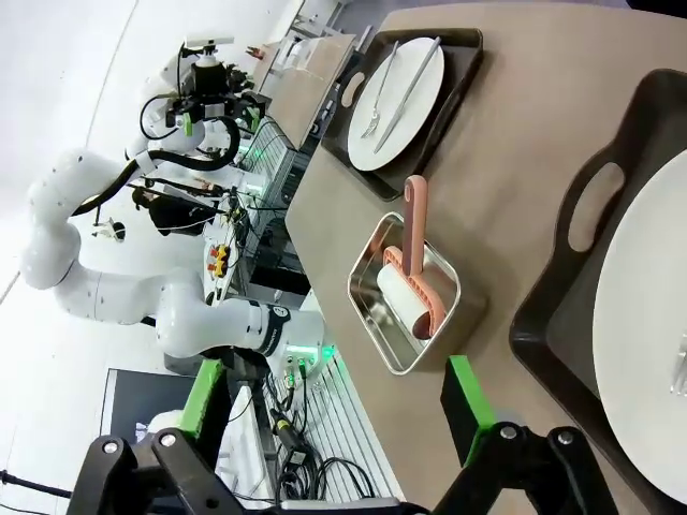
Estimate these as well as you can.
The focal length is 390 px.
Q: I need to know if the point at [391, 201] is closer than 53 inches to the camera.
A: yes
Q: Estimate the distance from the camera to the point at [382, 485]. Round it.
A: 25 inches
Q: What's the range from the camera to the point at [368, 193]? Round it.
A: 26 inches
Q: Which sits further from the lens, the point at [288, 84] or the point at [588, 385]?
A: the point at [288, 84]
